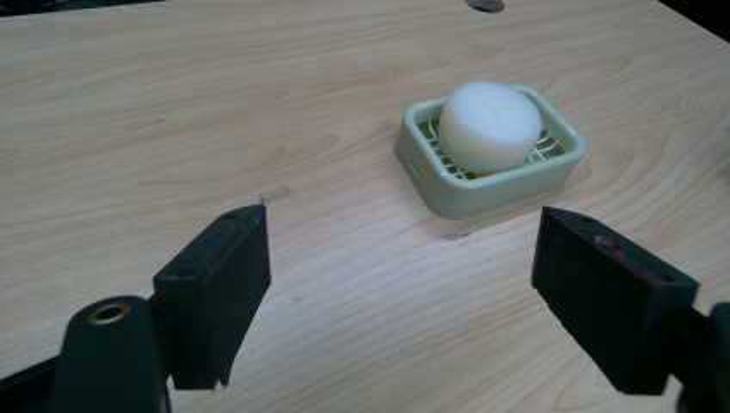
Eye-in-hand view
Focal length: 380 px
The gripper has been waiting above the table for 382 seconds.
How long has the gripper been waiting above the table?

It has been waiting for 382 seconds.

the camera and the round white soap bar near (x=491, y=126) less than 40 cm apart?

Yes

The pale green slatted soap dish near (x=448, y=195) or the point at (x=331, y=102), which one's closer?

pale green slatted soap dish near (x=448, y=195)

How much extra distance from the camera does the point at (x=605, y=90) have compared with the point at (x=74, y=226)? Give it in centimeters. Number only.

14.0

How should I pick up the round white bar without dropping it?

Grip it gently but firmly by its sides and lift it straight up, since it may be slippery.

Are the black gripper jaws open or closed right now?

Open

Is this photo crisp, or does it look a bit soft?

It looks a bit soft, with fine details slightly blurred.

